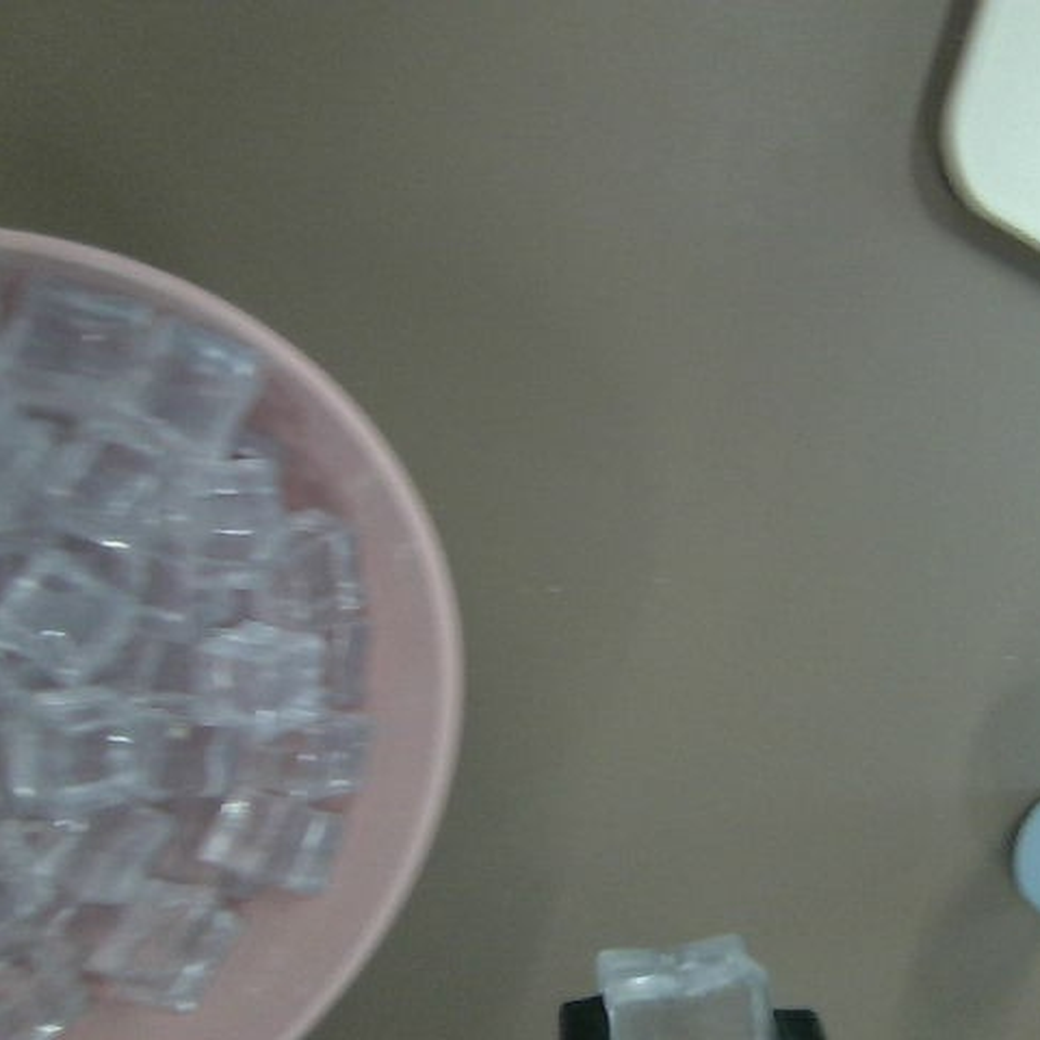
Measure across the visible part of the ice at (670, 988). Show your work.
Real size ≈ 2.7 cm
Edge pixels: (601, 988), (765, 988)
Apparent size = 765 − 601 = 164 px
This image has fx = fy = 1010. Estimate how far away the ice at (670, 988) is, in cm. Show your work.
Distance from the camera = focal length × real size / apparent size = 1010 × 2.7 / 164 = 16.6 cm
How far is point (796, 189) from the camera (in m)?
0.37
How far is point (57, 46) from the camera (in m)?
0.26
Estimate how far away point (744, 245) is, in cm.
36.2
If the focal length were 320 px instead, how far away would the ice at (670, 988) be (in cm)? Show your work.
Distance from the camera = focal length × real size / apparent size = 320 × 2.7 / 164 = 5.3 cm
